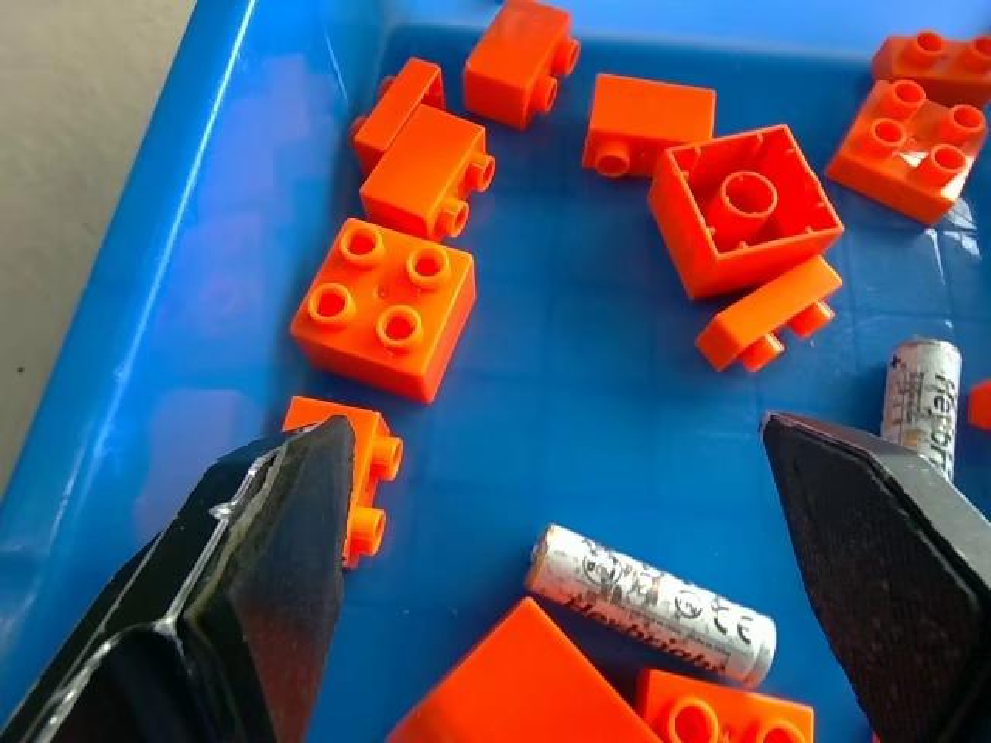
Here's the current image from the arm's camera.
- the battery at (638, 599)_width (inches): 0.5
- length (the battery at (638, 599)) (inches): 1.9
